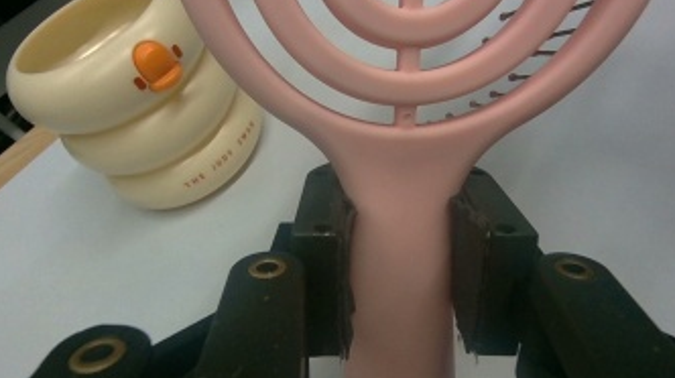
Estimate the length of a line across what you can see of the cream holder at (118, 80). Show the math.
Actual size ≈ 12.8 cm
Edges: (67, 7), (201, 198)
Size in pixels = √((201 - 67)² + (198 - 7)²) = 233 px
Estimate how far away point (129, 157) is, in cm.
22.0
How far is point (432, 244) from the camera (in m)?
0.09
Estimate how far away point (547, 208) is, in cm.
19.3
